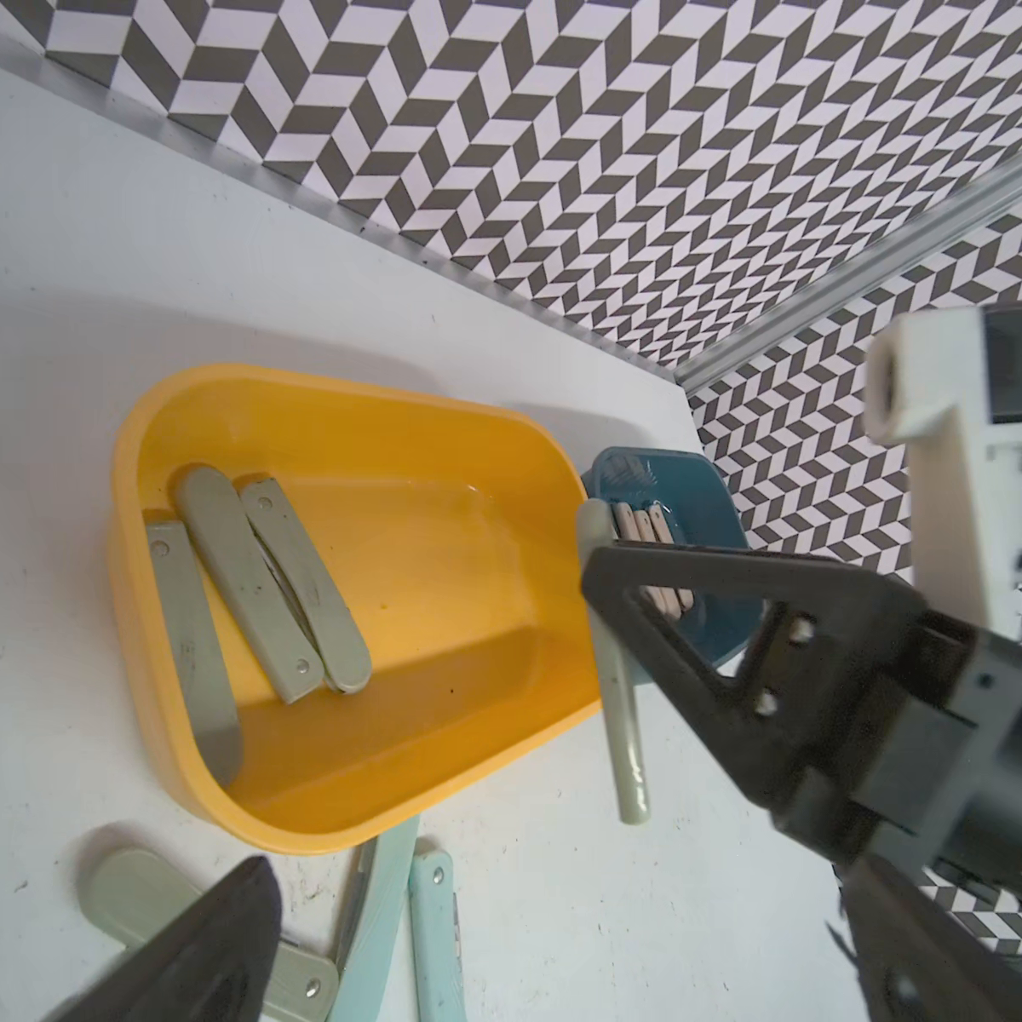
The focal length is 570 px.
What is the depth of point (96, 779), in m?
0.202
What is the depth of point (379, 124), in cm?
35.7
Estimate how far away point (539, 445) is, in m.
0.361
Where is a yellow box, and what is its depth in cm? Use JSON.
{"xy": [434, 491], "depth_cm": 36.7}
